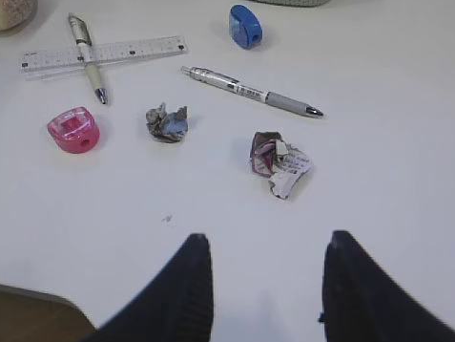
Would the test x > width / 2 evaluate to true for the translucent pink plastic sharpener?
[A] yes [B] no
B
To line up the gripper with the translucent pink plastic sharpener, which way, right or left, should the translucent pink plastic sharpener be moved in the camera's view?
[A] left [B] right
B
